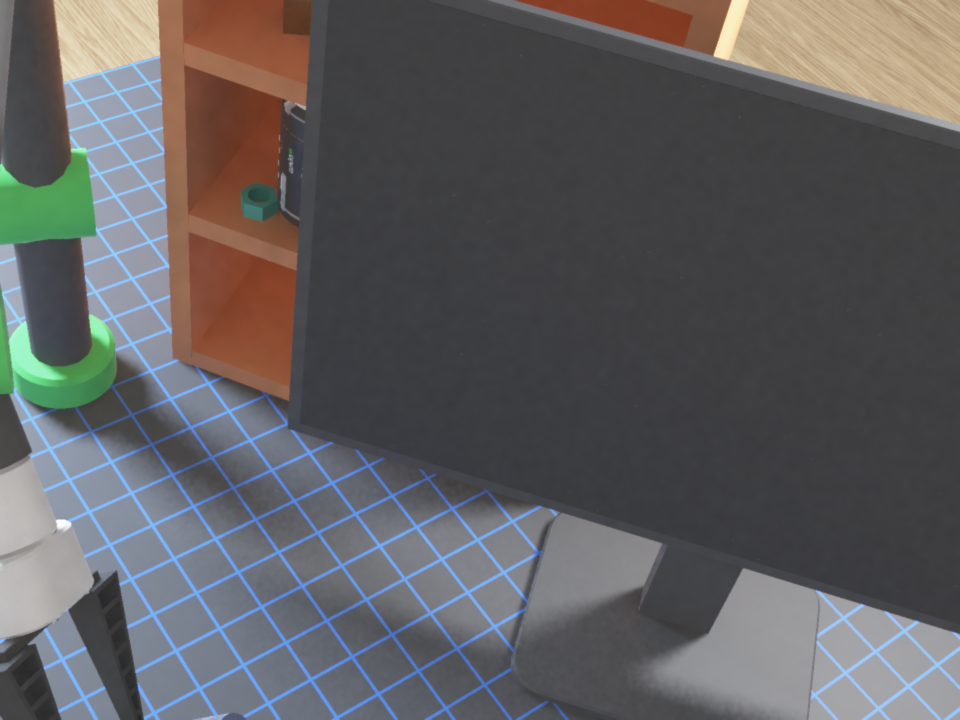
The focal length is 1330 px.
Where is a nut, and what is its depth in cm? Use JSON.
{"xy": [259, 195], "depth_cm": 101.1}
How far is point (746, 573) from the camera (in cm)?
104.8
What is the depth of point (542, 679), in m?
0.961
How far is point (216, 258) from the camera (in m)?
1.087
